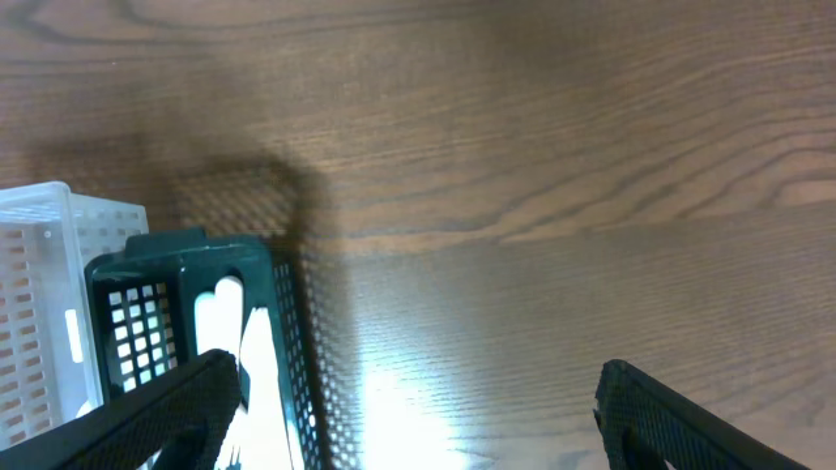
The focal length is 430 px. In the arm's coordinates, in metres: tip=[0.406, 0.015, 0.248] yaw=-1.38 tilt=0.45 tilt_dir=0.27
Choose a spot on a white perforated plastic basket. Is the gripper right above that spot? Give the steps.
White perforated plastic basket: pixel (56, 371)
Where the gripper would land: (427, 281)
Offset right in the picture ≈ -0.320 m
Offset up in the picture ≈ -0.082 m
Picture right, in the arm's axes = (cos(yaw), sin(yaw)) = (cos(-1.38), sin(-1.38)) = (0.190, -0.982)
Picture up, in the arm's axes = (-sin(yaw), cos(yaw)) = (0.982, 0.190)
Move = offset right × picture right + offset up × picture up = -0.320 × (0.190, -0.982) + (-0.082) × (0.982, 0.190) = (-0.141, 0.299) m
Target = tip + move = (0.406, 0.015) + (-0.141, 0.299) = (0.265, 0.314) m
Distance to move = √((-0.141)² + 0.299²) = 0.331 m
Lined up (within 0.02 m)? 0.331 ≥ 0.02, so no
